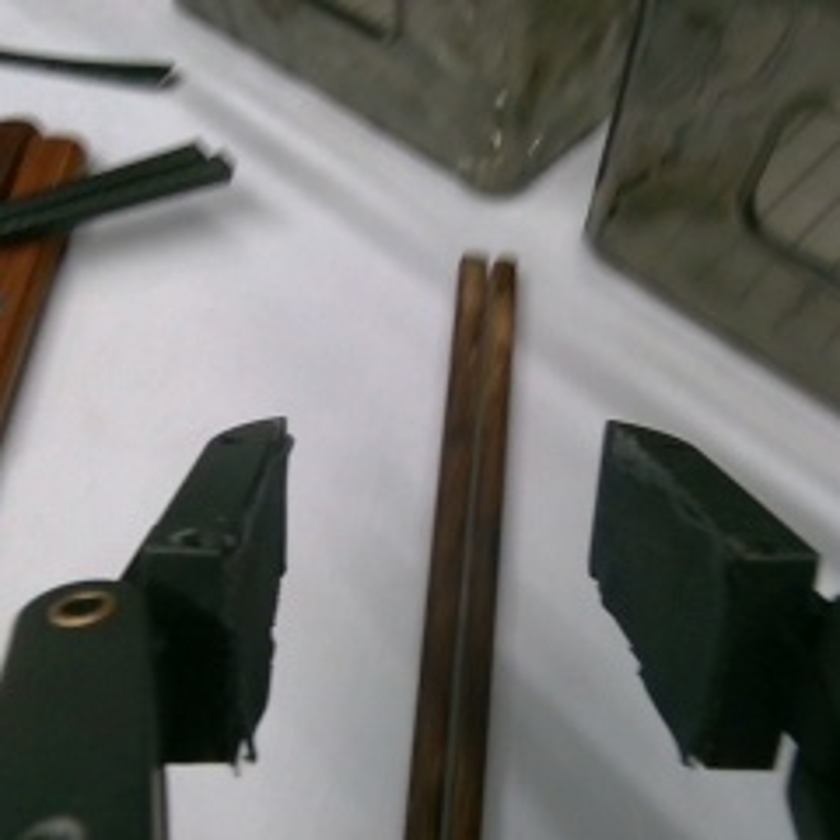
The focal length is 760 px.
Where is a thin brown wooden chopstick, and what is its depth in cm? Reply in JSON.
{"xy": [453, 715], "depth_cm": 13.6}
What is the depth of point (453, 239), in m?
0.193
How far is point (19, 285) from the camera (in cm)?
18.6
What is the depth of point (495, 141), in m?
0.185
